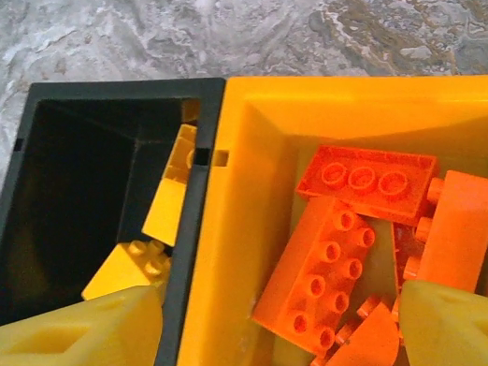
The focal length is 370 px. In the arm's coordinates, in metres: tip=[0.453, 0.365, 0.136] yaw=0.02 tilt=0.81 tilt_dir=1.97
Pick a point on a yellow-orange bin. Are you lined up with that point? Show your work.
Yellow-orange bin: at (377, 92)
Going straight down, the gripper lands at: (341, 288)
Offset right in the image: about 0.026 m
Offset up in the image: about 0.068 m
Image right, in the arm's axes = (cos(yaw), sin(yaw)) = (cos(0.02), sin(0.02)) = (1.000, 0.020)
Image up, in the arm's axes = (-sin(yaw), cos(yaw)) = (-0.020, 1.000)
Move = offset right * image right + offset up * image up = 0.026 * (1.000, 0.020) + 0.068 * (-0.020, 1.000) = (0.025, 0.069) m
New position = tip + move = (0.453, 0.365) + (0.025, 0.069) = (0.478, 0.434) m
Length of the move = sqrt(0.025^2 + 0.069^2) = 0.073 m
Lined up (within 0.02 m)? 0.073 >= 0.02, so no
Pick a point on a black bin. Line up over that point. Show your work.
Black bin: at (116, 92)
Going straight down, the gripper lands at: (341, 288)
Offset right in the image: about -0.092 m
Offset up in the image: about 0.091 m
Image right, in the arm's axes = (cos(yaw), sin(yaw)) = (cos(0.02), sin(0.02)) = (1.000, 0.020)
Image up, in the arm's axes = (-sin(yaw), cos(yaw)) = (-0.020, 1.000)
Move = offset right * image right + offset up * image up = -0.092 * (1.000, 0.020) + 0.091 * (-0.020, 1.000) = (-0.094, 0.089) m
New position = tip + move = (0.453, 0.365) + (-0.094, 0.089) = (0.359, 0.454) m
Length of the move = sqrt((-0.094)^2 + 0.089^2) = 0.129 m
Lined up before the move (within 0.02 m)? 0.129 >= 0.02, so no
